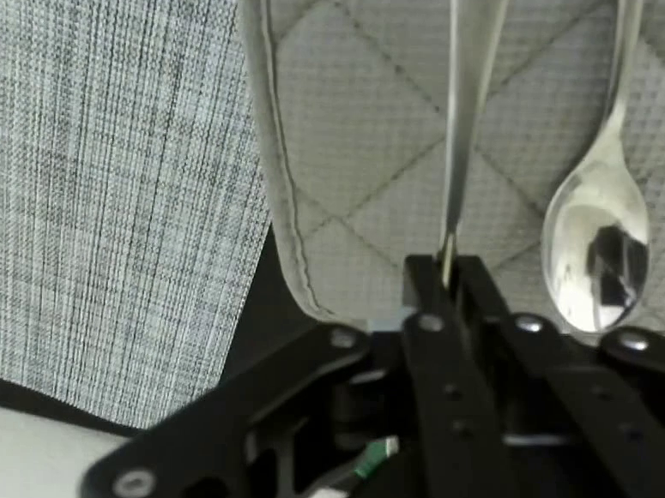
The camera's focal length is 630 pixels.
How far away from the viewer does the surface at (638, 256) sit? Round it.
18 centimetres

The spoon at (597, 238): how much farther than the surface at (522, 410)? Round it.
7 centimetres

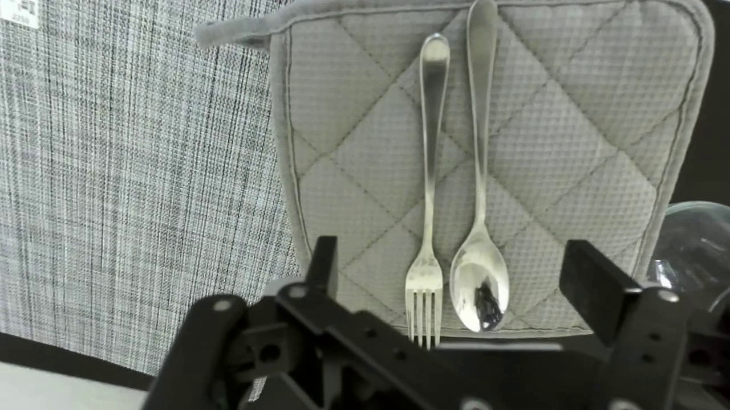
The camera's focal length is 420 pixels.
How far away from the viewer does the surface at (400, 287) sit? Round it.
25 centimetres

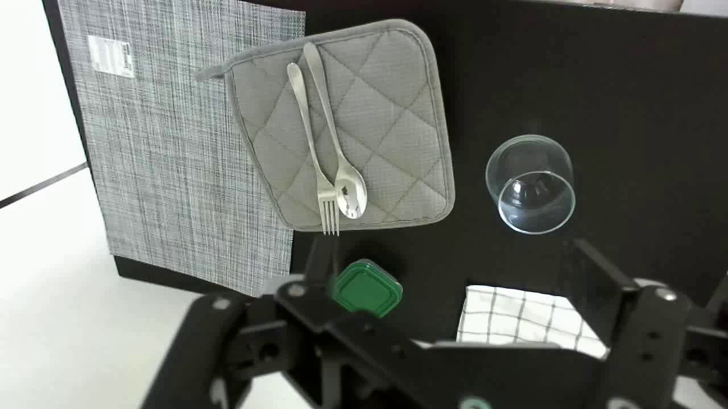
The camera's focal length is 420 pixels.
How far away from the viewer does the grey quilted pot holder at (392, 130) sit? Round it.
39 centimetres

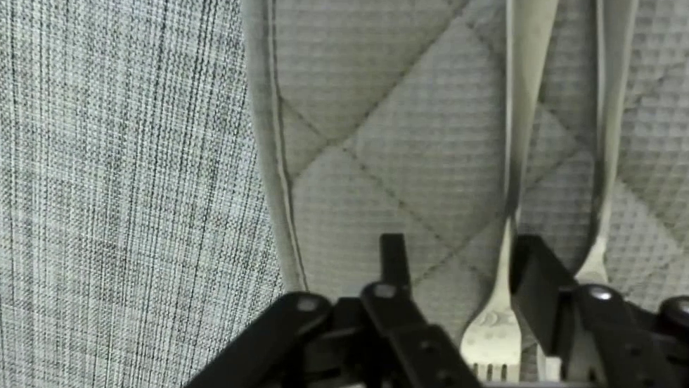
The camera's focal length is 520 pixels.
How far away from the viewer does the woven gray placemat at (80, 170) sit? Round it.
31 centimetres

